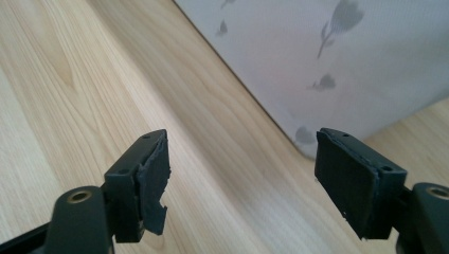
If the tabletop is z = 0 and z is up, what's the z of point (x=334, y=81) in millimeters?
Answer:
Roughly 80 mm
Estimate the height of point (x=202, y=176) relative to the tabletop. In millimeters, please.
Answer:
Roughly 0 mm
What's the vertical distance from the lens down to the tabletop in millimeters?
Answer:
Roughly 185 mm
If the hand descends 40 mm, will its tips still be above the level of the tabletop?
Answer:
Yes
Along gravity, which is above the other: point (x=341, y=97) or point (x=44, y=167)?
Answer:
Point (x=341, y=97)
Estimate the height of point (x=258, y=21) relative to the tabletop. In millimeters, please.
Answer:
Roughly 69 mm
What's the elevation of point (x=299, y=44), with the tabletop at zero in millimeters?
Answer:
Roughly 81 mm
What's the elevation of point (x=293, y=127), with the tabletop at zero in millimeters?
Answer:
Roughly 18 mm
